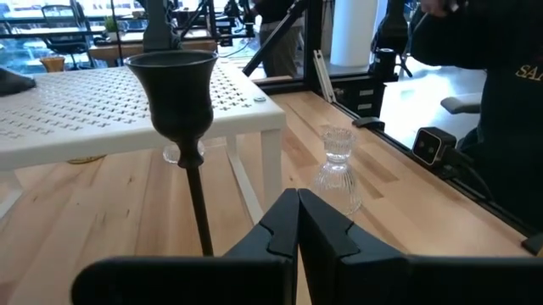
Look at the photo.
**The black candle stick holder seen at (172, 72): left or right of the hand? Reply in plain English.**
Relative to my fingers, the black candle stick holder seen at (172, 72) is on my left.

